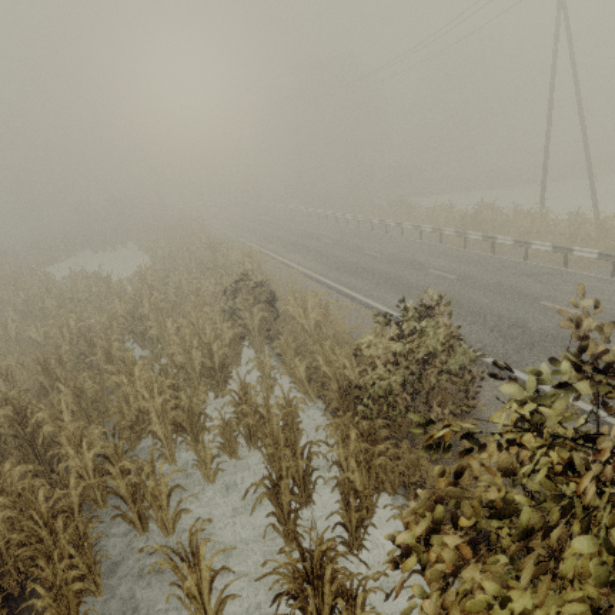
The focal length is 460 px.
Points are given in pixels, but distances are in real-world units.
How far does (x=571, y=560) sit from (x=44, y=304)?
2036cm

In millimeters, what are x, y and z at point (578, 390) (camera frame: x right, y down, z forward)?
(2180, 670, 3494)

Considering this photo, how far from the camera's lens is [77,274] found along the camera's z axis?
23567 millimetres

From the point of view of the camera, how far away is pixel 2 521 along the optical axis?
22.6 ft

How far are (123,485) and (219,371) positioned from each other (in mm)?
4834

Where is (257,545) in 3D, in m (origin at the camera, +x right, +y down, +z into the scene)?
(-0.78, 3.74, 6.80)

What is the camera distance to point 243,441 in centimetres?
966

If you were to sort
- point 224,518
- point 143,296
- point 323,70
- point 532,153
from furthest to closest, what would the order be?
point 532,153 → point 323,70 → point 143,296 → point 224,518

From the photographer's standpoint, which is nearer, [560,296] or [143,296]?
[560,296]

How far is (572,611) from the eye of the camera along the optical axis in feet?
8.12

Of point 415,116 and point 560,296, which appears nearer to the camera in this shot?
point 560,296

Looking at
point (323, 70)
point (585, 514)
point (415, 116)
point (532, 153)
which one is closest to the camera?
point (585, 514)

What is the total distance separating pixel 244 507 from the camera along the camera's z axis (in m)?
7.68

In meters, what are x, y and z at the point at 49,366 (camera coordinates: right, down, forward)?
(-6.20, 1.48, 11.28)

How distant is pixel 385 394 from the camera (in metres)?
7.83

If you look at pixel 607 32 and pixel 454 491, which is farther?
pixel 607 32

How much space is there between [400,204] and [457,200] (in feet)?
55.5
